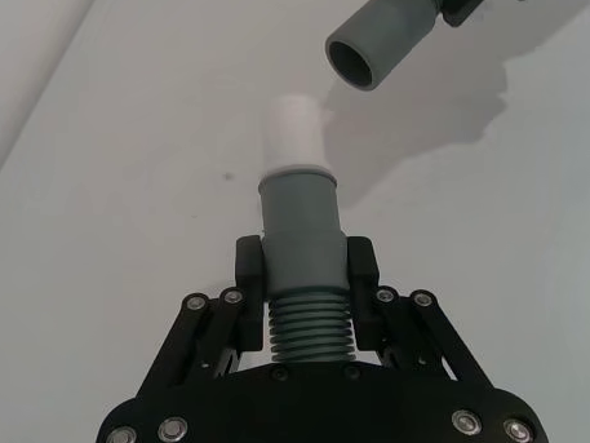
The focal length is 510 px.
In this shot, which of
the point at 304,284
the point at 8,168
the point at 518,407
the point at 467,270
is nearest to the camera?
the point at 518,407

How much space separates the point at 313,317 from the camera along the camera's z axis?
0.452 feet

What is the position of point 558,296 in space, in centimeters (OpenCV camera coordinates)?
(11.8, 3.3, 23.1)

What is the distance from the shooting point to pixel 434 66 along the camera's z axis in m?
0.30

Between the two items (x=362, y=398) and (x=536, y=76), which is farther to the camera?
(x=536, y=76)

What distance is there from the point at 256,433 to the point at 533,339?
6.74 inches

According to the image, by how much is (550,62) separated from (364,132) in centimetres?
11.2

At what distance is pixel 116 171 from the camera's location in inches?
12.38

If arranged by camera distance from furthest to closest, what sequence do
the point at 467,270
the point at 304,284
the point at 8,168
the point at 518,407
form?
1. the point at 8,168
2. the point at 467,270
3. the point at 304,284
4. the point at 518,407

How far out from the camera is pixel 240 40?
0.34m

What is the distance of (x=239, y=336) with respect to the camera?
0.452 feet

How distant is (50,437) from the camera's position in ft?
0.82

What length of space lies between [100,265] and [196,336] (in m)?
0.17

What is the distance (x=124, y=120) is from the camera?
13.06 inches

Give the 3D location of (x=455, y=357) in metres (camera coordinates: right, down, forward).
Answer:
(0.038, 0.032, 0.123)

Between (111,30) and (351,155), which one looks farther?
(111,30)

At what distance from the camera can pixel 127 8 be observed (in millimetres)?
385

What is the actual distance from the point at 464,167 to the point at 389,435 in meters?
0.20

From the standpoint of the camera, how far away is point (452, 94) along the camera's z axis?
0.29 m

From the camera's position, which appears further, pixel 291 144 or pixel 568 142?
pixel 568 142

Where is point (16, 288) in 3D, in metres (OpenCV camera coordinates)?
(-0.161, 0.039, 0.291)

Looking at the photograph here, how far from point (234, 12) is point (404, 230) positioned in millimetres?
210

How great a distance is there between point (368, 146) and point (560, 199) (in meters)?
0.10
